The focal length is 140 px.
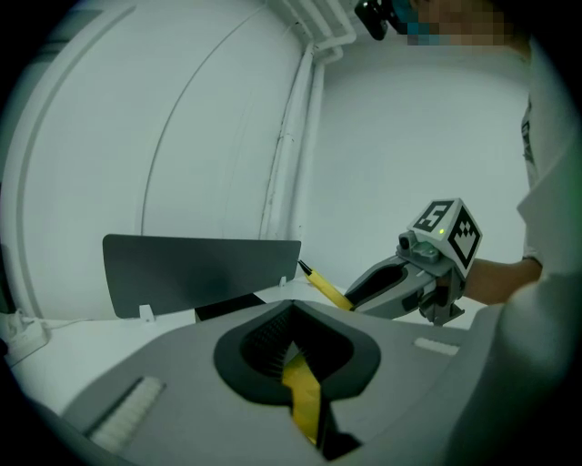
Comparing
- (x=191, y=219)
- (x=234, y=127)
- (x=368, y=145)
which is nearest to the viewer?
(x=191, y=219)

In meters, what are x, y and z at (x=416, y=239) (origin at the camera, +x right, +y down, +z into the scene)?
(0.171, 0.009, 0.151)

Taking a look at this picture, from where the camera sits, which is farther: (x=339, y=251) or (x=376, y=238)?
(x=339, y=251)

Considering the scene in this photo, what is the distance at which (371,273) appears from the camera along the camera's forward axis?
18.8 cm

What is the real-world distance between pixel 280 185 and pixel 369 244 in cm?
61.6

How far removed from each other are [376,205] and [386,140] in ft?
1.540

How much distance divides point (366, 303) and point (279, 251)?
0.538 meters

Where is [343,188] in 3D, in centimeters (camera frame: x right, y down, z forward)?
(34.4, -29.5, 85.9)

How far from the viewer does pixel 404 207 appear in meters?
0.664

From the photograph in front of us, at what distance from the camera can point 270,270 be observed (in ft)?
2.067

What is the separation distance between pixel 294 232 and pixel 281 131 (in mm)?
594

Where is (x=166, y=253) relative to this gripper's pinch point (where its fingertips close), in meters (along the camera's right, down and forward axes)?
(-0.341, 0.001, 0.180)

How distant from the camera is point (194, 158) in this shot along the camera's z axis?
0.397m

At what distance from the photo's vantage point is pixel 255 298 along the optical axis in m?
0.417

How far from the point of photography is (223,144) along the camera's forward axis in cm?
46.8

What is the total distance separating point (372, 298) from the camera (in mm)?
134

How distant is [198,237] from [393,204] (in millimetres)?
1003

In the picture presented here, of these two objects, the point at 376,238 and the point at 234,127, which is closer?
the point at 234,127

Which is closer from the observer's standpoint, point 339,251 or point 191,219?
point 191,219

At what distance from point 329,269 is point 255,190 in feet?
2.210

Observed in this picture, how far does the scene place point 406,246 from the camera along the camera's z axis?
158 millimetres

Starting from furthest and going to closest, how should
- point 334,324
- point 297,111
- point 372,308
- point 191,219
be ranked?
point 297,111 > point 191,219 > point 372,308 > point 334,324

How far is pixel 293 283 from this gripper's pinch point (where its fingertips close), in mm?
717

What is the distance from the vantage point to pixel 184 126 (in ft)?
1.095

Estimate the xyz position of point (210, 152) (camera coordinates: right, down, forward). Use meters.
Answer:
(-0.311, -0.310, 0.437)

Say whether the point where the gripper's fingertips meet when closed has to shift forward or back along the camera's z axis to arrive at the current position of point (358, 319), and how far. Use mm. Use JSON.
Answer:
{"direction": "back", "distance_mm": 47}

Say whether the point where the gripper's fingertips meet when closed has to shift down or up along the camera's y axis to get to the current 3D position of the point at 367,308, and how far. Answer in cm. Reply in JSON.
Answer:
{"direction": "down", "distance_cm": 2.8}
